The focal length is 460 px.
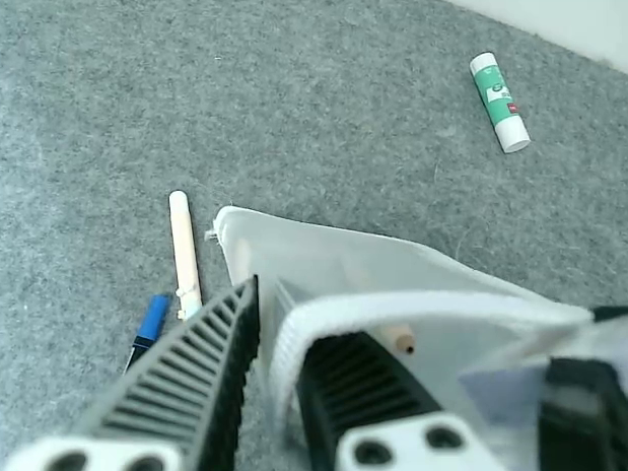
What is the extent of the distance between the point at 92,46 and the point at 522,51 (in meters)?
0.386

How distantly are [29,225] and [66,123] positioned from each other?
80 mm

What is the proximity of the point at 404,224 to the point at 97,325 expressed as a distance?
0.233 meters

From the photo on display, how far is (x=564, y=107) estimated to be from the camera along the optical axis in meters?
0.442

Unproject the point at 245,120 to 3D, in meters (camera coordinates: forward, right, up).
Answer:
(0.363, -0.054, 0.091)

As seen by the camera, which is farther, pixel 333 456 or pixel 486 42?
pixel 486 42

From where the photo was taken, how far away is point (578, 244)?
0.400 meters

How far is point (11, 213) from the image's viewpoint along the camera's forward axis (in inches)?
11.99

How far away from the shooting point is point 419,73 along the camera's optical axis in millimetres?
415

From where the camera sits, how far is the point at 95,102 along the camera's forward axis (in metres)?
0.341

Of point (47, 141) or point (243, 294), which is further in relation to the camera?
point (47, 141)

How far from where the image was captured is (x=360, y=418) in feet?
0.276

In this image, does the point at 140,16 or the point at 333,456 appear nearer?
the point at 333,456

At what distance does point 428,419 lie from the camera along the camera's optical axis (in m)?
0.078

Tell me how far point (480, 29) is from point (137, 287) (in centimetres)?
38.8

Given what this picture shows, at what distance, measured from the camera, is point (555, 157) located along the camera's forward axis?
422mm

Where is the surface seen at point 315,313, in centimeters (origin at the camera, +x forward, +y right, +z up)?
(10.6, 0.0, -1.8)
